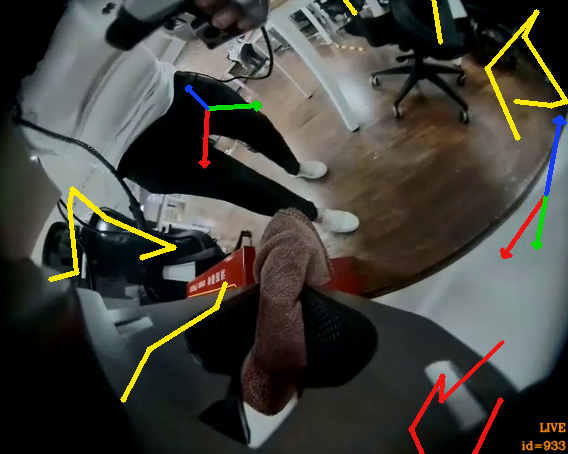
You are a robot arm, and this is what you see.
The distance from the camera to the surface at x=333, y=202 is 66.6 cm.
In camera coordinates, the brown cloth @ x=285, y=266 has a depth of 9.3 cm.
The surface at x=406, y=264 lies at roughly 42.1 cm from the camera.
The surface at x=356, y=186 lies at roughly 59.6 cm from the camera.
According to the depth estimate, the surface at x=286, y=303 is 8.6 cm from the camera.
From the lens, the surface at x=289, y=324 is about 8.3 cm away.
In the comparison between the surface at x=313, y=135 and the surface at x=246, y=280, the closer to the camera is the surface at x=246, y=280.
